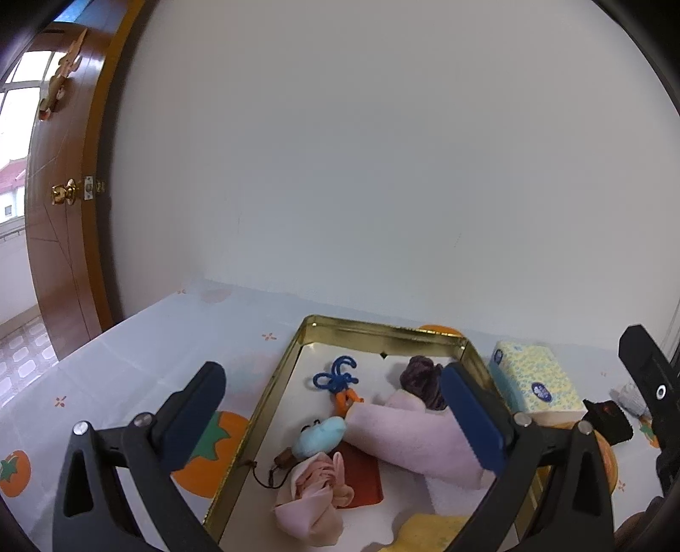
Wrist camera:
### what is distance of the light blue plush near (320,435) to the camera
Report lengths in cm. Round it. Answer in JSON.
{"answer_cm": 15}

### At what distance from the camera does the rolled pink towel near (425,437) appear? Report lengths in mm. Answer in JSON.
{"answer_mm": 152}

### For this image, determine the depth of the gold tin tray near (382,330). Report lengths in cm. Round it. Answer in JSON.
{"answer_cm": 29}

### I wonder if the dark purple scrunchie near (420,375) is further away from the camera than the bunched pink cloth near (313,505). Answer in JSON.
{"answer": true}

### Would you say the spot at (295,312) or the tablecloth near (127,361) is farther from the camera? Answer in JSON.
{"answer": "spot at (295,312)"}

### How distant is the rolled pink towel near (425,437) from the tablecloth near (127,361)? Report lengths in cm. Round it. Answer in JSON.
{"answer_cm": 31}

